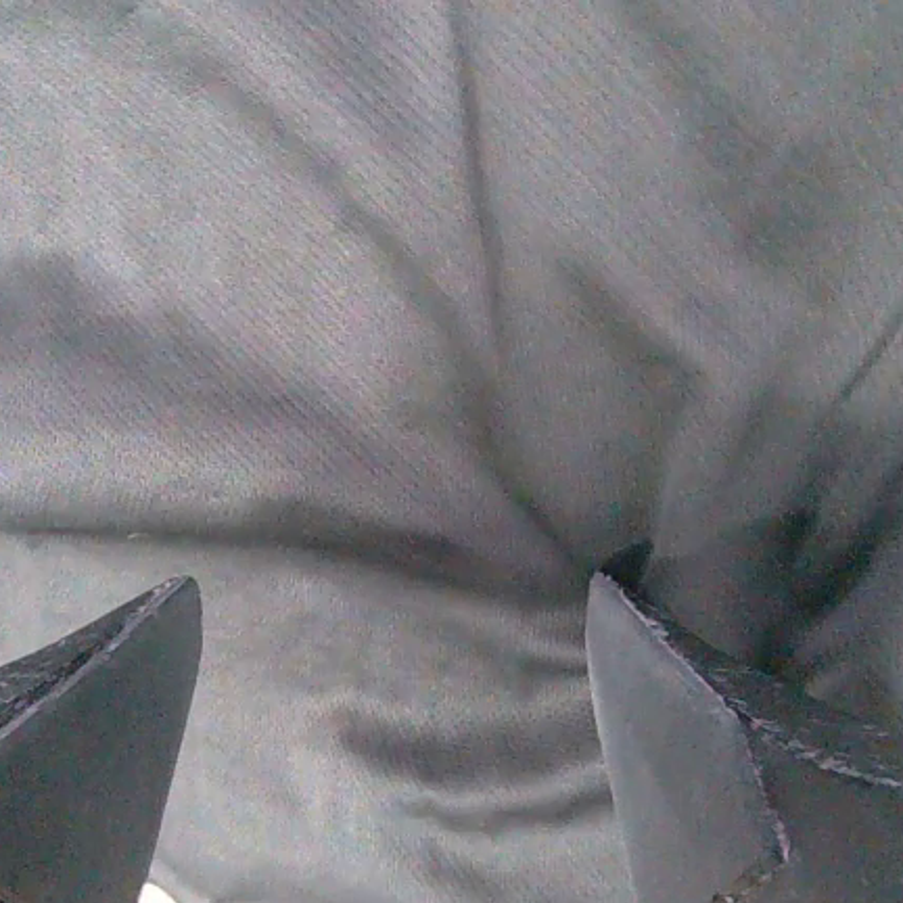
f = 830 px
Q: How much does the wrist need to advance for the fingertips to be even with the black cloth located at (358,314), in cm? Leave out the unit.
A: 3.6
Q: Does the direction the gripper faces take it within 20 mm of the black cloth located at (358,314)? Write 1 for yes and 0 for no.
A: 0
